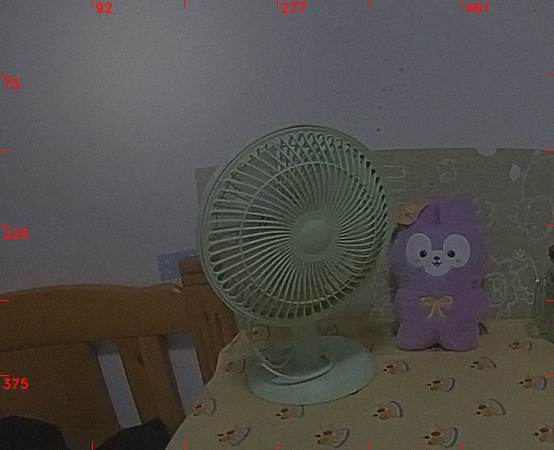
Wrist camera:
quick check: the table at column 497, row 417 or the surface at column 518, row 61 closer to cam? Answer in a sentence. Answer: That would be the table at column 497, row 417.
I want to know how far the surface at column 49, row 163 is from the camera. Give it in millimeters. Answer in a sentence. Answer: I'd estimate 883 mm.
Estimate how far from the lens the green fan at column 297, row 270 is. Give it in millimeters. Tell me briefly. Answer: About 513 mm.
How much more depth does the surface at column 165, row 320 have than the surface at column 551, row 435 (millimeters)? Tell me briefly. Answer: 426 mm farther.
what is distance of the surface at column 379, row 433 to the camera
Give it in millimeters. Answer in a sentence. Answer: The surface at column 379, row 433 sits about 493 mm away.
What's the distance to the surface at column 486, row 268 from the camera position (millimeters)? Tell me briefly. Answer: Approximately 743 mm.
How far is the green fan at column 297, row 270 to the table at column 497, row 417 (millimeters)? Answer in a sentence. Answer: It's about 270 mm.
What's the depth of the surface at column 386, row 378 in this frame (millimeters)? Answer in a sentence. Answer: It's about 611 mm away.
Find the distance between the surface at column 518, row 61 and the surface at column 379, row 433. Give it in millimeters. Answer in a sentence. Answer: They're about 570 mm apart.
